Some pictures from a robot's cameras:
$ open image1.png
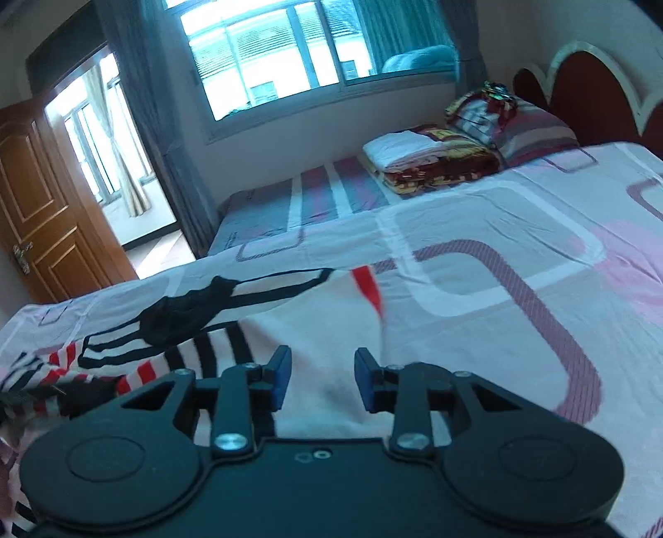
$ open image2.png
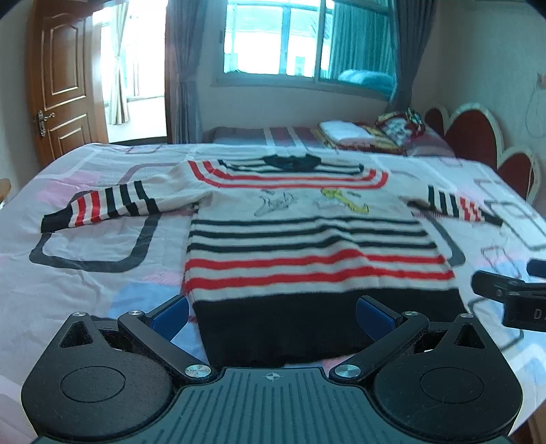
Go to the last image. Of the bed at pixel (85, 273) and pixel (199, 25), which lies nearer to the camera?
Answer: The bed at pixel (85, 273)
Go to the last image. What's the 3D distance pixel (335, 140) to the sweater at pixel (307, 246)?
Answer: 4.5 ft
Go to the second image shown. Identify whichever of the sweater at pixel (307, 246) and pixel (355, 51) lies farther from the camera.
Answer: Pixel (355, 51)
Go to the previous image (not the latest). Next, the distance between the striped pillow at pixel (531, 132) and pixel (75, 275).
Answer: 8.9 ft
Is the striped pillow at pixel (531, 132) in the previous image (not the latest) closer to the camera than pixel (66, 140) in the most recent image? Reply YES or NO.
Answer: YES
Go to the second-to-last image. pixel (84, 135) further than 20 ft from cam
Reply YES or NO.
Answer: NO
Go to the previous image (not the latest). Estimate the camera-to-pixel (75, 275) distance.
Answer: 5.2 ft
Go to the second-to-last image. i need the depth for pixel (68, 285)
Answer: 4.9 ft
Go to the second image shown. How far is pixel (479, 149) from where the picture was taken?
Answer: 4.7 ft
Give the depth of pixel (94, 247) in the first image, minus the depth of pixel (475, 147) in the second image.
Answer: 1.1 ft
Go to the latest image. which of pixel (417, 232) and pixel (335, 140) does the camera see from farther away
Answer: Pixel (335, 140)
